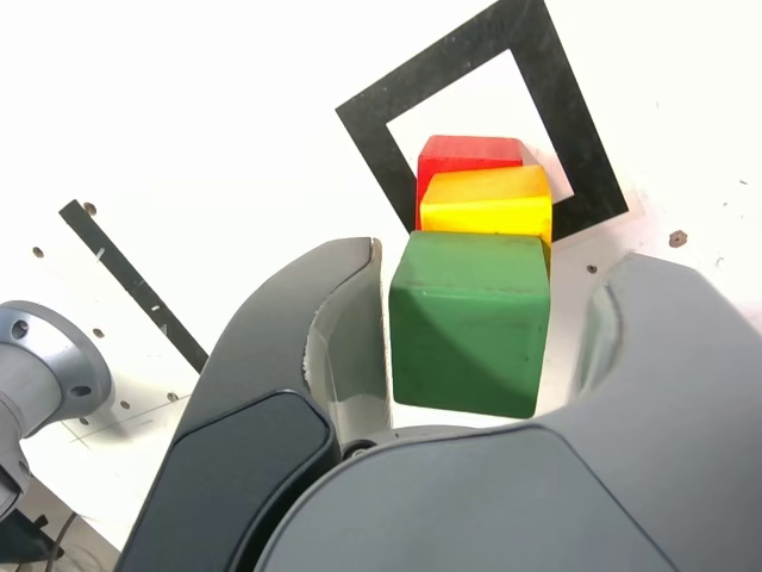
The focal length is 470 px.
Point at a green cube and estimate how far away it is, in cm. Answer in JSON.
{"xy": [469, 294], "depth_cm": 11.2}
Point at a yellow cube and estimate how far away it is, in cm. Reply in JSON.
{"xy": [491, 201], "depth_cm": 14.3}
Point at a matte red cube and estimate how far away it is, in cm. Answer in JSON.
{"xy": [448, 154], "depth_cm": 18.0}
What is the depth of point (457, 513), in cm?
5.2
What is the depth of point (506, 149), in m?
0.188
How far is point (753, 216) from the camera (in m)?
0.199
